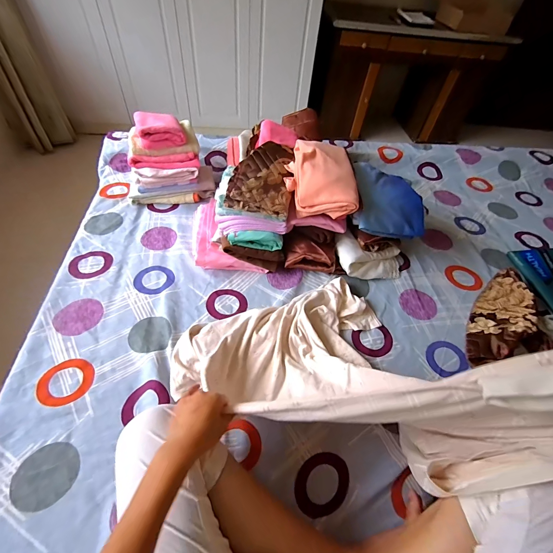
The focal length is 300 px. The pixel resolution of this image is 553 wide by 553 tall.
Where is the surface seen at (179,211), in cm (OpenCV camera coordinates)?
(-28.9, -19.3, 89.4)

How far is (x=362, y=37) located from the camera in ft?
4.95

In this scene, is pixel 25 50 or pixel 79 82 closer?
pixel 25 50

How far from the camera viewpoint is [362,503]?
492mm

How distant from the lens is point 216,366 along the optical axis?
0.57 meters

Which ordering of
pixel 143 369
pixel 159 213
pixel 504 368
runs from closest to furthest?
pixel 504 368 < pixel 143 369 < pixel 159 213

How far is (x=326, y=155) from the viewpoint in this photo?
0.70 meters

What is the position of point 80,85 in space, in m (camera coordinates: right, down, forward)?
(-1.008, -0.979, 1.544)

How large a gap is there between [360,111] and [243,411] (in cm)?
190.9

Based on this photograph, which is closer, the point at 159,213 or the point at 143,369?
the point at 143,369

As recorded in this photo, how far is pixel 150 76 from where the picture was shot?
156.6 centimetres

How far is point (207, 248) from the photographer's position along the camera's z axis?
2.454 ft

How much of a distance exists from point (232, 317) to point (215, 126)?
1.48m

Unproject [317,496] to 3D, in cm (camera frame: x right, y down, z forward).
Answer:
(6.7, 36.1, 49.4)

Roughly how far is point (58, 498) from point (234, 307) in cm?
43.4

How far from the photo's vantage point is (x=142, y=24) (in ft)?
4.63

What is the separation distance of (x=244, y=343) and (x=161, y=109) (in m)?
1.60

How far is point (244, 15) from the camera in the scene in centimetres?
140.7

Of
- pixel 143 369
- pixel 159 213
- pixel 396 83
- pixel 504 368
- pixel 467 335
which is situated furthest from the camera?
pixel 396 83

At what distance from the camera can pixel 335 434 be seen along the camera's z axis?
0.56 m

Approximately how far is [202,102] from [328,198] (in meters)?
1.39

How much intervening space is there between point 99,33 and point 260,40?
2.491ft

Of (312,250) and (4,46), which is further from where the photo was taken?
(4,46)
